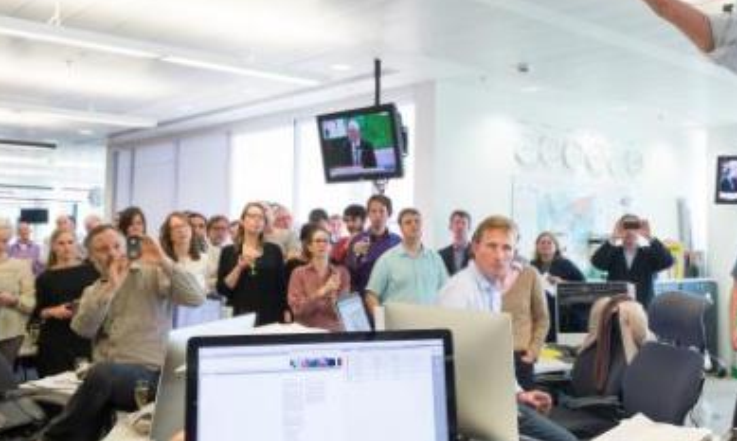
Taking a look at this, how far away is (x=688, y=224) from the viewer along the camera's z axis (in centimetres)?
1097

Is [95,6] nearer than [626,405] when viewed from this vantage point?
No

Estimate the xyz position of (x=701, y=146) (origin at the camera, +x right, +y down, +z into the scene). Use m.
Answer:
(4.92, -1.09, 11.11)

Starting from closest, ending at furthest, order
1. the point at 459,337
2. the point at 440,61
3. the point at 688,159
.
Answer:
1. the point at 459,337
2. the point at 440,61
3. the point at 688,159

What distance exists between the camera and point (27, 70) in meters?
8.87

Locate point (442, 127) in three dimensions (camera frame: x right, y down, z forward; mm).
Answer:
(828, -994, 8427)

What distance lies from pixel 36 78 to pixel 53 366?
5.08 m

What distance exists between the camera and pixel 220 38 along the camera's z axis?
23.9 ft

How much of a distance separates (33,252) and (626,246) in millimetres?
7765

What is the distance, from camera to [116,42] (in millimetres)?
6327

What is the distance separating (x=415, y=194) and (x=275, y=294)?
287 centimetres

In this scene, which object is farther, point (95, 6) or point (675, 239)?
point (675, 239)

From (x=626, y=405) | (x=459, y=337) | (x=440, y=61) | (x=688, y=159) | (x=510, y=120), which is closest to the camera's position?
(x=459, y=337)

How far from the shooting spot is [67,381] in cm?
410

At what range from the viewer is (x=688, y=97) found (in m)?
8.59

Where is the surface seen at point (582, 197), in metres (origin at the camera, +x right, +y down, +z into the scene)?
(2.72, -0.29, 9.71)

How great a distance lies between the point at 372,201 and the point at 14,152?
1042cm

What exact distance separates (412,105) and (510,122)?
116cm

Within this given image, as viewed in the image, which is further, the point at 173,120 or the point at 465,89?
the point at 173,120

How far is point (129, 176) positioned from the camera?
14.5m

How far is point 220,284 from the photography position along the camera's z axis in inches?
257

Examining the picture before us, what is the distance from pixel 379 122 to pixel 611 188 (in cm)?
426

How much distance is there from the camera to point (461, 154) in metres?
8.58
